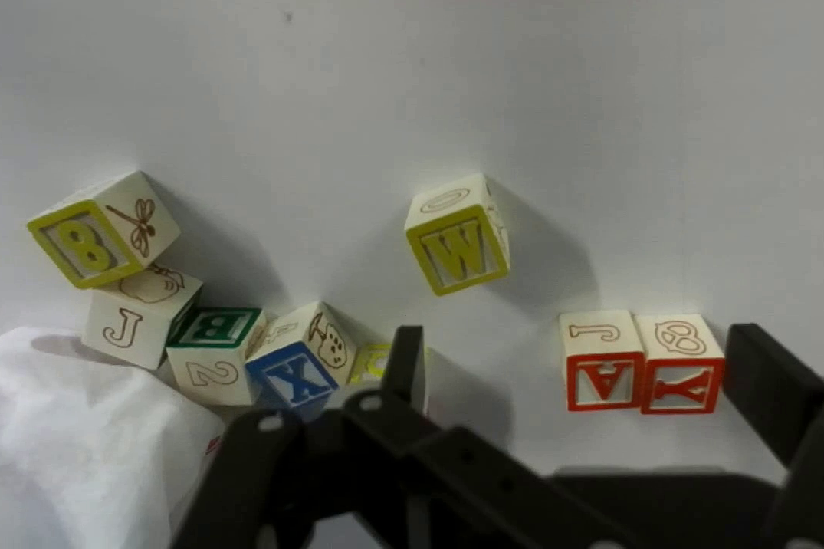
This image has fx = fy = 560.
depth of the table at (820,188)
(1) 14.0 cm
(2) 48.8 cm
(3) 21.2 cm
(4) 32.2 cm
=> 3
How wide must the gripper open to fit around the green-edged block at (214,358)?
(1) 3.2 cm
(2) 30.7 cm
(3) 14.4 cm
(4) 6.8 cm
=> 1
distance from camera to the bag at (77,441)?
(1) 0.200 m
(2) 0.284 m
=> 1
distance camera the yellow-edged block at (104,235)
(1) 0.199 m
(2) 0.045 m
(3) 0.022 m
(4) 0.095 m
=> 1
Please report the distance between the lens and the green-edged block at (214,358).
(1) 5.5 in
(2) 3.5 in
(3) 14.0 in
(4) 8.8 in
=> 4
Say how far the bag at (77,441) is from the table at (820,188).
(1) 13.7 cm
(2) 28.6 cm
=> 2
